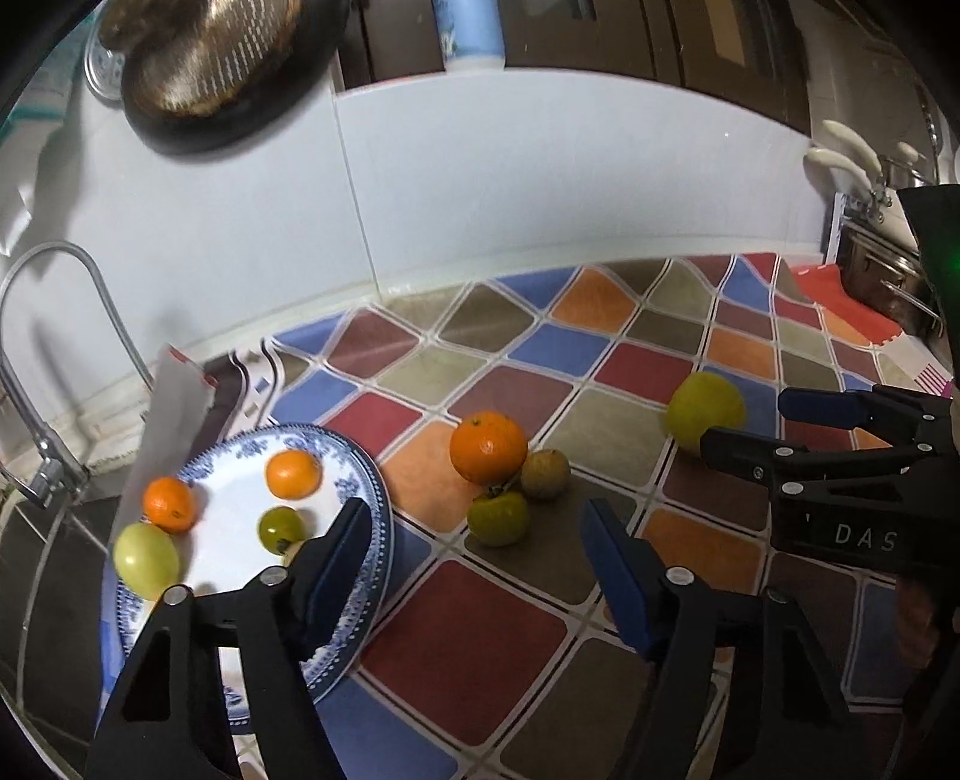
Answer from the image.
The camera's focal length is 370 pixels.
### Let's figure out how wide the green tomato is. Report lengths in centimeters. Just the number.
3.0

### Say which is nearer to the lens: the orange or the counter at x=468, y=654.
counter

### What's the depth to the green tomato, in centimeters? Just the number.
16.4

